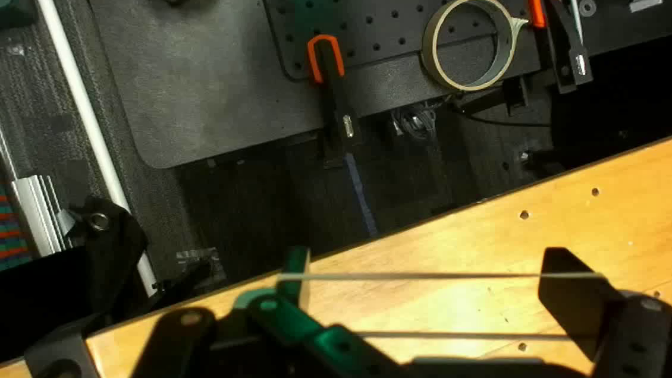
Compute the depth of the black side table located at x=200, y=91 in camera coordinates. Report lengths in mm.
approx. 407 millimeters
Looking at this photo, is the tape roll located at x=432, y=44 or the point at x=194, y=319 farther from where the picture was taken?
the tape roll located at x=432, y=44
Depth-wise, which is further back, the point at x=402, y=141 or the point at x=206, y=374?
the point at x=402, y=141
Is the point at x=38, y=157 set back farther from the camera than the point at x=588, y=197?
yes
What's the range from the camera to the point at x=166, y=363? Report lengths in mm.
approx. 91 millimeters
